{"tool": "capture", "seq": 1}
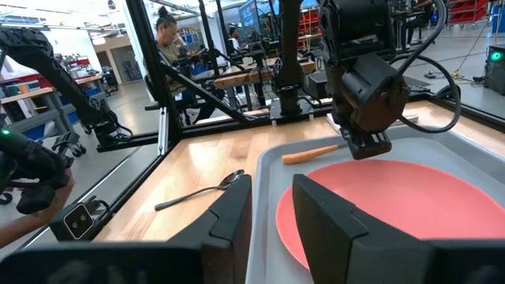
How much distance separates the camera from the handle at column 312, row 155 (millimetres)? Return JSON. {"value_mm": 512}
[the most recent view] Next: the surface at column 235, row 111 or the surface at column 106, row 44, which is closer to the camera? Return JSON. {"value": "surface at column 235, row 111"}
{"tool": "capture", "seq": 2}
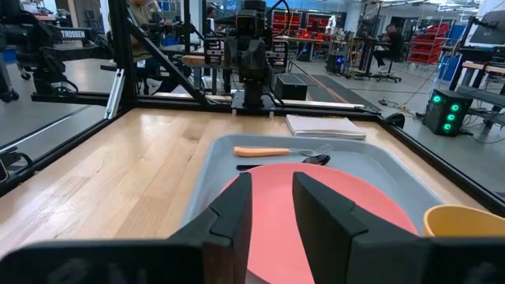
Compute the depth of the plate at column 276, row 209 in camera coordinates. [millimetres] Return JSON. {"value_mm": 354}
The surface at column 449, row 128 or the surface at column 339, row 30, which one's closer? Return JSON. {"value": "surface at column 449, row 128"}
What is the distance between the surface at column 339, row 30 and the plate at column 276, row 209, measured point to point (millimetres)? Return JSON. {"value_mm": 5469}
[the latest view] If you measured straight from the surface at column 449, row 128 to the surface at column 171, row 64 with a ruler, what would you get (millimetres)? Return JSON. {"value_mm": 3654}
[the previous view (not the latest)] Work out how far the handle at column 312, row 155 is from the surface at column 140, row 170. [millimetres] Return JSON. {"value_mm": 423}
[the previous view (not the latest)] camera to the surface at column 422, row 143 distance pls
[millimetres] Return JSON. {"value_mm": 482}
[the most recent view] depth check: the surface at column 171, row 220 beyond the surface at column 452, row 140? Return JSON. {"value": false}
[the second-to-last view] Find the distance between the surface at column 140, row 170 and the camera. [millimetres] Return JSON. {"value_mm": 641}
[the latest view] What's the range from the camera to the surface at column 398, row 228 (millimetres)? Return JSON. {"value_mm": 63}
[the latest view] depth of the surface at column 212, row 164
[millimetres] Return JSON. {"value_mm": 451}
